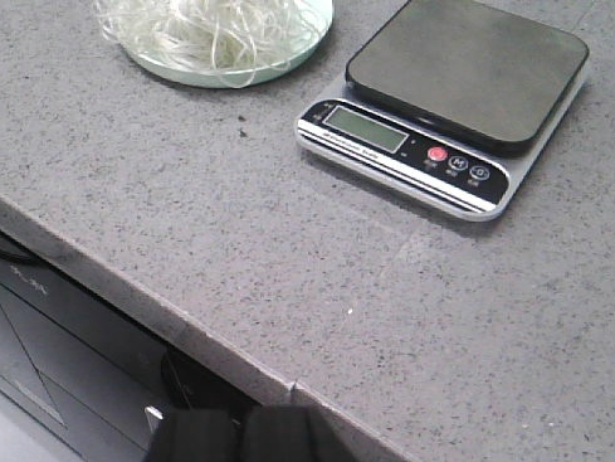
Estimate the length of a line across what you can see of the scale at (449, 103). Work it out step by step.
True size ≈ 14.1 cm
Edges: (356, 54), (546, 141)
Size in the image = sqrt((546 - 356)^2 + (141 - 54)^2) = 209 px
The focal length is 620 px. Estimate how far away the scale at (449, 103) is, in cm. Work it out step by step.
Distance = focal length * true size / size in the image = 620 * 14.1 / 209 = 41.8 cm
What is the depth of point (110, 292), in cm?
39.7
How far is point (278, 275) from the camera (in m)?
0.375
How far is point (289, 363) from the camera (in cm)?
33.9
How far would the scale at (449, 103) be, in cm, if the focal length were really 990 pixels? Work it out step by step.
Distance = focal length * true size / size in the image = 990 * 14.1 / 209 = 66.8 cm
